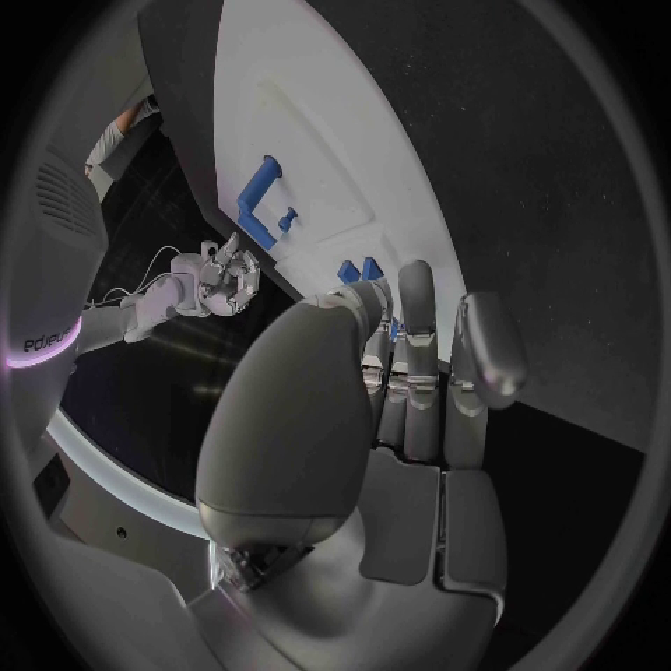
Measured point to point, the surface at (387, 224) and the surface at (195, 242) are 1116 mm apart.
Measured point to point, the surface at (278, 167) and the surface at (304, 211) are 48 mm apart.
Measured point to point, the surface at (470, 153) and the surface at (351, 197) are 86 mm apart.
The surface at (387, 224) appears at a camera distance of 139 mm.
